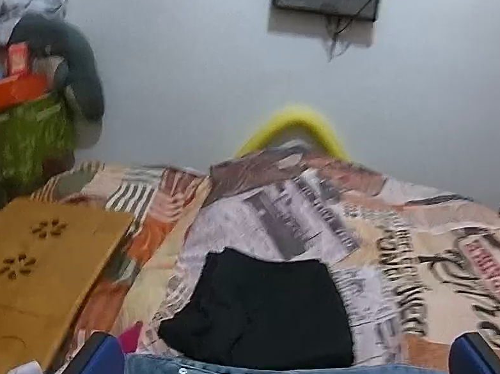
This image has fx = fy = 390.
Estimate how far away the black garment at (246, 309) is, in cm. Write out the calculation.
Actual size ~ 21.8 cm
Edges: (188, 301), (348, 324)
Size in the image = sqrt((348 - 188)**2 + (324 - 301)**2) = 162 px
Depth = focal length * actual size / size in the image = 390 * 21.8 / 162 = 52.5 cm
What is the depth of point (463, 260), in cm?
67.8
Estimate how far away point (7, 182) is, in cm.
121.9
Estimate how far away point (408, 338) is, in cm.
45.4
